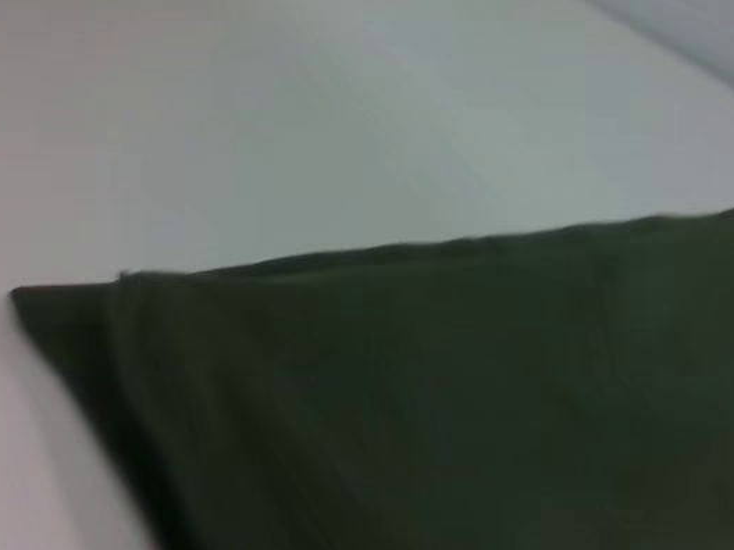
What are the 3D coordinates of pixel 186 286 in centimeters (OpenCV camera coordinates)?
(-7.1, 0.5, 33.1)

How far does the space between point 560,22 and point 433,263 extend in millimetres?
551

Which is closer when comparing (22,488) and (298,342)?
(22,488)

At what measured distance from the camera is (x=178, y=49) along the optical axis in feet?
1.743

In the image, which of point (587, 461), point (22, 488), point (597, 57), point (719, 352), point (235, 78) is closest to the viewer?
point (22, 488)

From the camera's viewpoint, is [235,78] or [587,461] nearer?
[587,461]

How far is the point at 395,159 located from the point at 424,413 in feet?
0.725

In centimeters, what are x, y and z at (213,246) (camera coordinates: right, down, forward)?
(-6.8, -1.3, 37.2)

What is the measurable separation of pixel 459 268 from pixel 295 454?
15.5 centimetres

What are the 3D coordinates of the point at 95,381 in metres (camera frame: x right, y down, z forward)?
(-0.092, 0.036, 0.288)

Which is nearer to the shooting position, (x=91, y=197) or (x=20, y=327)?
(x=20, y=327)

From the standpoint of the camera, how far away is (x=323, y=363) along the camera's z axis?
0.318 metres

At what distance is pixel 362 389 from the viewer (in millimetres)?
312

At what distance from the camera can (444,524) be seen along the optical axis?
0.904 ft

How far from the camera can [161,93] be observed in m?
0.475

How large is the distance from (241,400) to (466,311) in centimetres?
12.5

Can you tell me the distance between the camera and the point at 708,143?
0.692m

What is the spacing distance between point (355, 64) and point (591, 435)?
356 millimetres

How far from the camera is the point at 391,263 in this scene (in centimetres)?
39.3

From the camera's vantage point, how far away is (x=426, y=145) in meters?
0.526

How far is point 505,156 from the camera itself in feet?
1.799

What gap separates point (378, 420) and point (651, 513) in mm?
104

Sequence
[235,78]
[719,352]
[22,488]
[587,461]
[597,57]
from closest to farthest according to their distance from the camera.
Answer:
[22,488], [587,461], [719,352], [235,78], [597,57]
